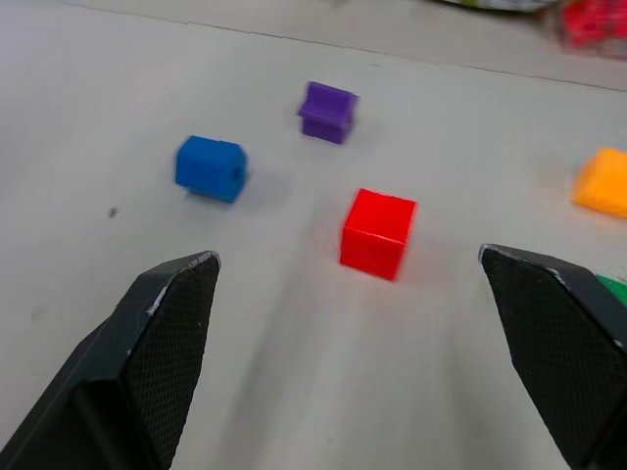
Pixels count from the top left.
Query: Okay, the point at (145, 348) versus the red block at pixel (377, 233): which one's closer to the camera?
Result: the point at (145, 348)
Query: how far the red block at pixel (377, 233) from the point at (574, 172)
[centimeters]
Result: ~15.8 cm
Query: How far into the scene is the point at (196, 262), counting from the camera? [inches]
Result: ~3.4 in
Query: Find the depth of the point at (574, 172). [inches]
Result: ~9.4 in
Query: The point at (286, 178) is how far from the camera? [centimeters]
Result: ~22.7 cm
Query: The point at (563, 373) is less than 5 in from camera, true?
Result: yes
